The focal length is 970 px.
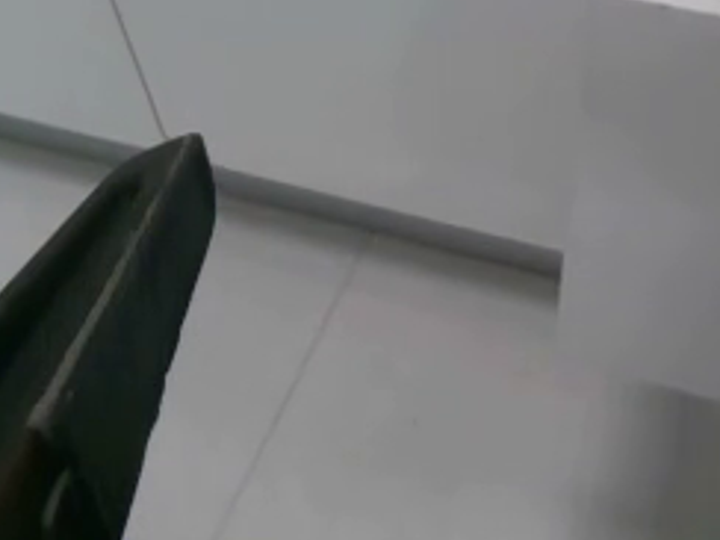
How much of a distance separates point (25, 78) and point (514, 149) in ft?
1.31

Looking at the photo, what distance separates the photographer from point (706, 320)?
0.37 m

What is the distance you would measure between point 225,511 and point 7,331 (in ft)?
2.26

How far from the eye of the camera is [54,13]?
721mm

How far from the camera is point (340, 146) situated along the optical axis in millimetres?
720

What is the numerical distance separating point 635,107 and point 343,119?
41.8 cm

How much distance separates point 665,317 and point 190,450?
0.50m

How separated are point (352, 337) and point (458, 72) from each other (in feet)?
0.96

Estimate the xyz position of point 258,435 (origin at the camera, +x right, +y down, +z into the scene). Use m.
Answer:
(-0.076, 0.130, 0.790)

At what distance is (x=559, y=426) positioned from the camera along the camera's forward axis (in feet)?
2.53

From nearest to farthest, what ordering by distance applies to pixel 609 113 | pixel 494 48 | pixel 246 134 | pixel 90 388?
1. pixel 90 388
2. pixel 609 113
3. pixel 494 48
4. pixel 246 134

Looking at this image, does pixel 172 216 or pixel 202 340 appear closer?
pixel 172 216

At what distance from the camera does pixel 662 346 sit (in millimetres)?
392

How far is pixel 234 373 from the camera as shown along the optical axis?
0.82 metres

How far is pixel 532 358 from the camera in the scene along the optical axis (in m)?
0.81

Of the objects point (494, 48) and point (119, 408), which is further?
point (494, 48)

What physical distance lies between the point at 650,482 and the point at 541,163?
272 mm

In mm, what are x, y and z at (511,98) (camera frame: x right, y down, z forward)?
(100, -112, 618)

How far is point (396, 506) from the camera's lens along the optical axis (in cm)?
74.8

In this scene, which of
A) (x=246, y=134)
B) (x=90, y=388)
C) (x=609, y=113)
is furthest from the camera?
(x=246, y=134)

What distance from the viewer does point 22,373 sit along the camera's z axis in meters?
0.09

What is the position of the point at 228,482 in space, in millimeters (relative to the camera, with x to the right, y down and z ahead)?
(-96, 161, 770)

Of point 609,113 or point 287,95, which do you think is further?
point 287,95
